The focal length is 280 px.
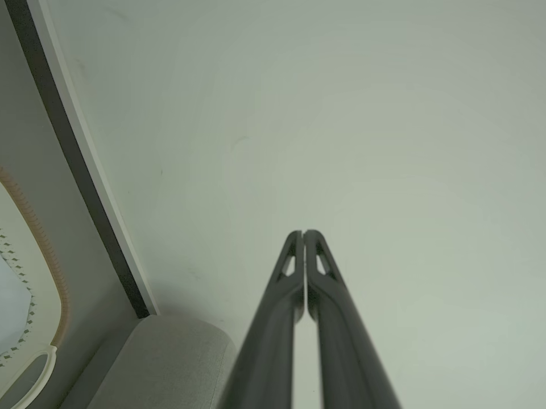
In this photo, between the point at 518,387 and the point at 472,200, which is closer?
the point at 472,200

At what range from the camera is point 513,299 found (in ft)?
2.200

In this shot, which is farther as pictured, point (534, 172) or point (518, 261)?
point (518, 261)

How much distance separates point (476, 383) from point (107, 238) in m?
1.274

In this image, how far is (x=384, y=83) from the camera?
482 millimetres

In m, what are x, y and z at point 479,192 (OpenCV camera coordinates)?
(0.443, -0.026, 0.553)

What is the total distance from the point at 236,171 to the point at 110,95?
0.272 m

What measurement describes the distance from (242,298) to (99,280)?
367mm

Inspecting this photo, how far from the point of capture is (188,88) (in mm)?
527

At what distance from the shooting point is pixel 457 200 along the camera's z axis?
0.568m

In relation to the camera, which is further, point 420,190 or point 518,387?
point 518,387

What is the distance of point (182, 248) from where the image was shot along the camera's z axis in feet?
2.372

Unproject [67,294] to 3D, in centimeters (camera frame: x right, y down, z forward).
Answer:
(-30.9, 13.6, 42.9)

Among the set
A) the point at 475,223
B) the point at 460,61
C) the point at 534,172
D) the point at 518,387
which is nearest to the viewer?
the point at 460,61

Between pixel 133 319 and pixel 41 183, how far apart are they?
0.484m

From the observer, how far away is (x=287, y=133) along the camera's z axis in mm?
545

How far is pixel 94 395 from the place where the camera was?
1.779 ft

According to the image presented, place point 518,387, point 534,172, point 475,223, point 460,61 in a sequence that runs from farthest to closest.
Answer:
1. point 518,387
2. point 475,223
3. point 534,172
4. point 460,61

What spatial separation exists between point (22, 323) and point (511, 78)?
888 millimetres

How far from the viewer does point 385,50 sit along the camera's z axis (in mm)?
457

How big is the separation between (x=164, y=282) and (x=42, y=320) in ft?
1.225

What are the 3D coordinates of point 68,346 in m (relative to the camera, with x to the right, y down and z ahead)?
(-0.452, 0.316, 0.620)

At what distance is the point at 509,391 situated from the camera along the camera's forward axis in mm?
879
